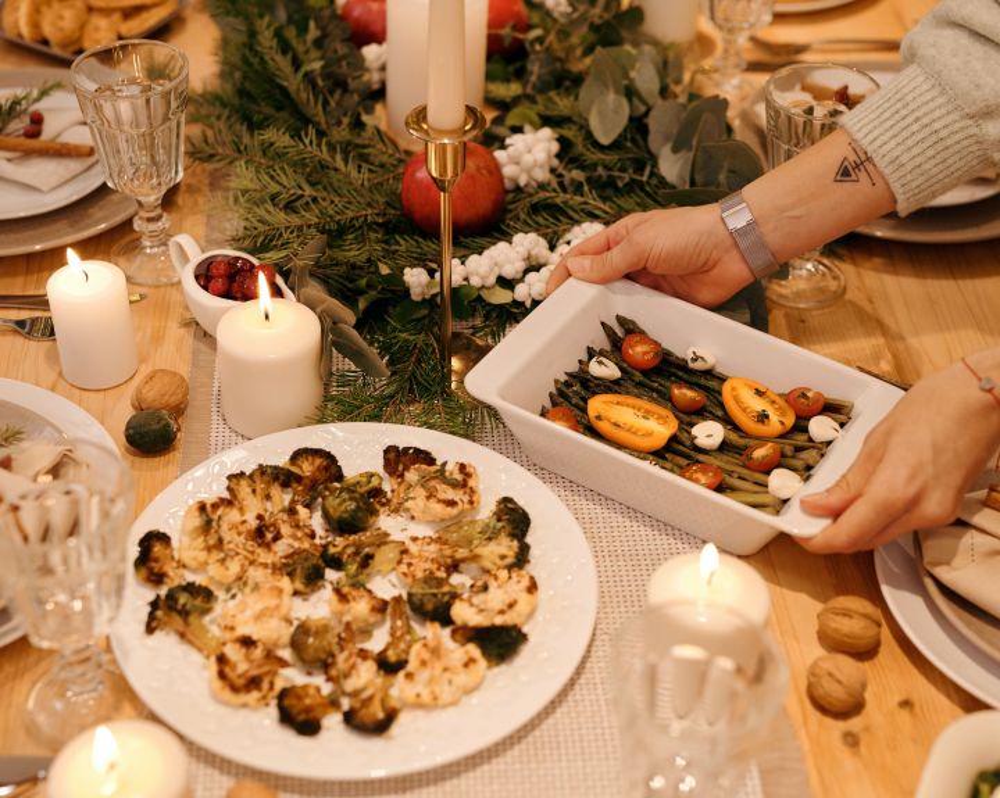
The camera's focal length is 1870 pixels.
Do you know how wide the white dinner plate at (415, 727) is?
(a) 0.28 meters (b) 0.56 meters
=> a
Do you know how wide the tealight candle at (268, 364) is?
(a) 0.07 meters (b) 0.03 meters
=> a
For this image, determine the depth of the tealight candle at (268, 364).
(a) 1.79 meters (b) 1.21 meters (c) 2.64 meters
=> b
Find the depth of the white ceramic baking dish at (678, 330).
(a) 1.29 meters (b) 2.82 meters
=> a
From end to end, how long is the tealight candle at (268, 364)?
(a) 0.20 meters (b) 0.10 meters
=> b
